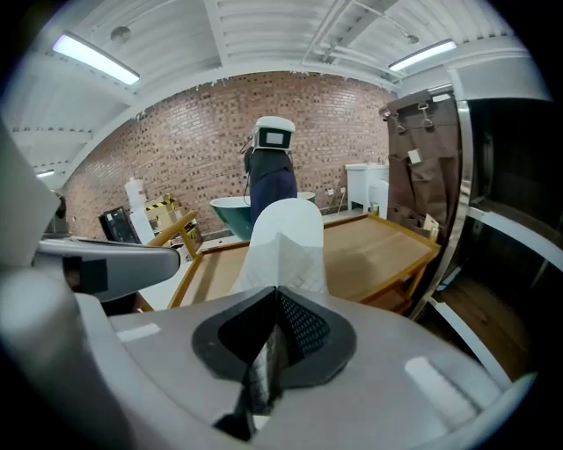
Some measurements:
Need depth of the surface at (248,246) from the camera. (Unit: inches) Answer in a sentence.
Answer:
The surface at (248,246) has a depth from the camera of 16.1 in.
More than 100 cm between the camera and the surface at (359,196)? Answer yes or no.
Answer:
Yes.
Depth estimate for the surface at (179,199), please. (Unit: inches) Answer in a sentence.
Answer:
The surface at (179,199) sits 70.7 in from the camera.
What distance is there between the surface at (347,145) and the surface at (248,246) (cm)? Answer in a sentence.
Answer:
The estimated distance from the surface at (248,246) to the surface at (347,145) is 238.6 cm.
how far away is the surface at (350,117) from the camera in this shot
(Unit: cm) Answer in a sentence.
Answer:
From the viewpoint of this photo, the surface at (350,117) is 175.0 cm away.
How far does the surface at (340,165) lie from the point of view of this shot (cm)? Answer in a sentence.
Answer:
The range from the camera to the surface at (340,165) is 201.5 cm.
